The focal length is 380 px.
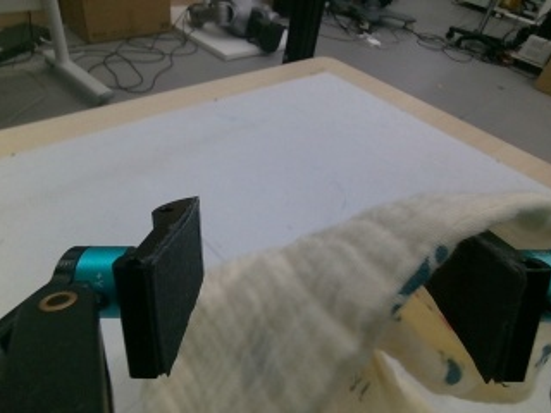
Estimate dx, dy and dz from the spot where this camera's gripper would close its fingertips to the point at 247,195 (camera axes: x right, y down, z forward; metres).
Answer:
(-0.033, -0.017, 0.191)

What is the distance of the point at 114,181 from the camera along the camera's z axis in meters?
0.293

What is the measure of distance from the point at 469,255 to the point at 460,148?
0.380 metres

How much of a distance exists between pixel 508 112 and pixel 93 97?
224.9 cm

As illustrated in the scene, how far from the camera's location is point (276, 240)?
0.272 m

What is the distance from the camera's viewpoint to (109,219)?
0.263 m

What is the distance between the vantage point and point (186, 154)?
33.4 centimetres

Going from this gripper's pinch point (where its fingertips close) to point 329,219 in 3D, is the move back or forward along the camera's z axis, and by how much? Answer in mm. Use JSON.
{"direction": "forward", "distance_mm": 184}

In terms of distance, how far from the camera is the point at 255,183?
31.7 centimetres

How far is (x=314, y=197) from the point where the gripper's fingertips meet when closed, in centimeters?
20.4

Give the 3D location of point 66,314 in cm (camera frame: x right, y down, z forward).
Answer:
(-3.4, 1.8, 6.1)

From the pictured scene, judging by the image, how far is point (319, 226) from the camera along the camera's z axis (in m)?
0.289

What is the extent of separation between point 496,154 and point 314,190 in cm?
26.3

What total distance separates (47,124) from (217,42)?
2.066m

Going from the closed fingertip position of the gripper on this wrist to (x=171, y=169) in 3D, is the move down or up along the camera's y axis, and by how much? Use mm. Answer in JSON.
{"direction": "up", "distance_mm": 39}

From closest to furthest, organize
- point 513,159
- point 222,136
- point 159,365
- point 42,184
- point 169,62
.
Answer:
point 159,365 < point 42,184 < point 222,136 < point 513,159 < point 169,62

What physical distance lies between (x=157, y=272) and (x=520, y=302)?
2.70 inches

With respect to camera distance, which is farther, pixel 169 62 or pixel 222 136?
pixel 169 62

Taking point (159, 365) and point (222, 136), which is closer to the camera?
point (159, 365)

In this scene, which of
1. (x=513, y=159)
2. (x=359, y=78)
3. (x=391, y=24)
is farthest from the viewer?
(x=391, y=24)

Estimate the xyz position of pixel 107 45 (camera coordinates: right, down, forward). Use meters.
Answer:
(-0.918, -0.882, 2.034)

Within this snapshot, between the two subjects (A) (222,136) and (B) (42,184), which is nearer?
(B) (42,184)

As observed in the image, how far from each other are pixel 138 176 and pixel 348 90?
0.308 meters

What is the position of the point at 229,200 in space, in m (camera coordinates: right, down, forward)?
(-0.036, -0.005, 0.296)

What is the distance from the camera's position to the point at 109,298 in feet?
0.246

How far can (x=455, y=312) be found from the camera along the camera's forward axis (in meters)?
0.087

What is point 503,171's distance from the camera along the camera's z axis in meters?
0.394
